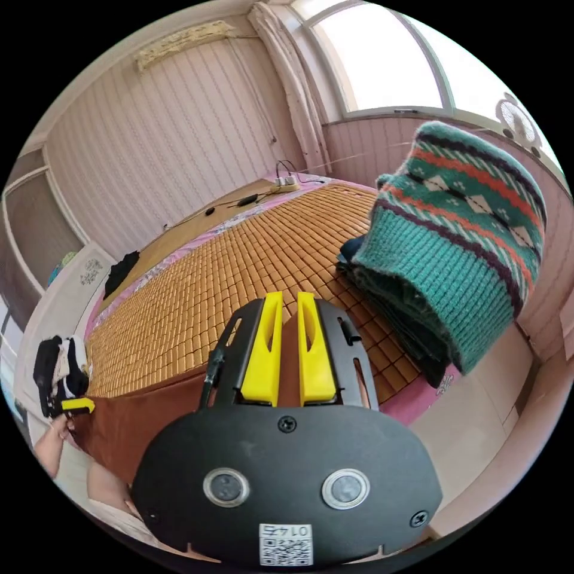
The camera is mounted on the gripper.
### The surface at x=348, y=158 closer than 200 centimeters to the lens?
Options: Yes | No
Yes

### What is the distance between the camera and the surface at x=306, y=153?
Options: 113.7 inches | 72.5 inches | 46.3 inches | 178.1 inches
46.3 inches

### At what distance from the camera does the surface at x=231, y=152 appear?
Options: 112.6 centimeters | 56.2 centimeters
112.6 centimeters

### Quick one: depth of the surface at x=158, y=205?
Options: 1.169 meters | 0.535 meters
1.169 meters

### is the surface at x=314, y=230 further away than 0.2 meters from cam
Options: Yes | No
Yes

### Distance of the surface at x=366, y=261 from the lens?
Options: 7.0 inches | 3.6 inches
7.0 inches

